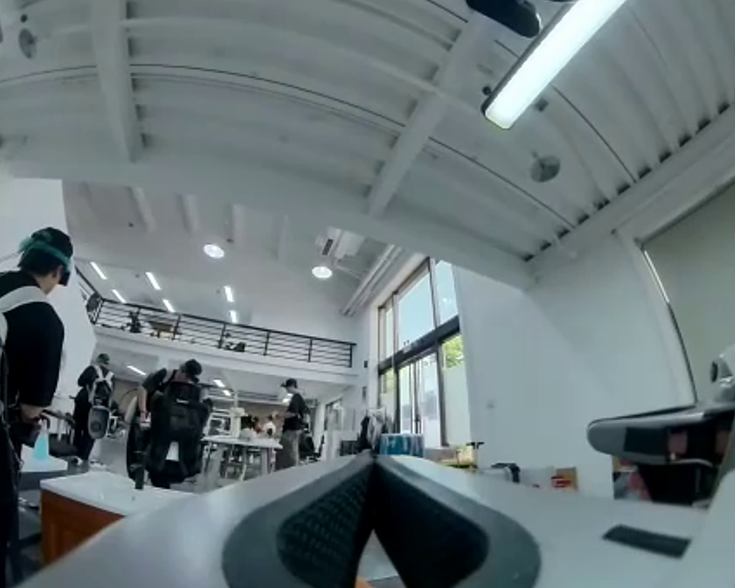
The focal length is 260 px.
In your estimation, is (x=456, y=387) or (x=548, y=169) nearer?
(x=548, y=169)

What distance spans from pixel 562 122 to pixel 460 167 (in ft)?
2.577

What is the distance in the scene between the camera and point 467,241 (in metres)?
2.382

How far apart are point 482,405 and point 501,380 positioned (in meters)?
0.418

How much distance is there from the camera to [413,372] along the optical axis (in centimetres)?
503.8

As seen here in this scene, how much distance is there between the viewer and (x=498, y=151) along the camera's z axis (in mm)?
1666

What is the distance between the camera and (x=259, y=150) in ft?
5.645

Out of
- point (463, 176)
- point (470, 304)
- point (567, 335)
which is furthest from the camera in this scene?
point (470, 304)

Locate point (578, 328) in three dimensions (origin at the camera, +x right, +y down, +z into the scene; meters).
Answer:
(1.994, 0.279, 2.072)

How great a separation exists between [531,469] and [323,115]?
3178 mm

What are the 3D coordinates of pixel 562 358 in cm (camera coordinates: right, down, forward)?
(190.4, 58.1, 215.0)

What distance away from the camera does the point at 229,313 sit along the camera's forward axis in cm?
565.0

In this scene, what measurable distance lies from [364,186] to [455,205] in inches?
30.26

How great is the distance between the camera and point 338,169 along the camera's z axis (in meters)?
1.885

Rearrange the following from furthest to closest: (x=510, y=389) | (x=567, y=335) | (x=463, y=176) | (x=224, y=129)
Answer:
(x=510, y=389)
(x=567, y=335)
(x=463, y=176)
(x=224, y=129)

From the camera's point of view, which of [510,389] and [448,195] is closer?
[448,195]

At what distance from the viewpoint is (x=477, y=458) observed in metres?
2.601

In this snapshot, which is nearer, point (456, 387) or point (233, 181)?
point (233, 181)

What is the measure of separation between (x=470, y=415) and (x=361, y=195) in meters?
2.891

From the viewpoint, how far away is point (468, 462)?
255.0 cm

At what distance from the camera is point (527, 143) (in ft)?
5.150

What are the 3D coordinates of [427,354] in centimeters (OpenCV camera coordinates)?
(114.4, 114.7, 482.1)

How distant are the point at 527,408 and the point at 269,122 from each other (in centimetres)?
338.9
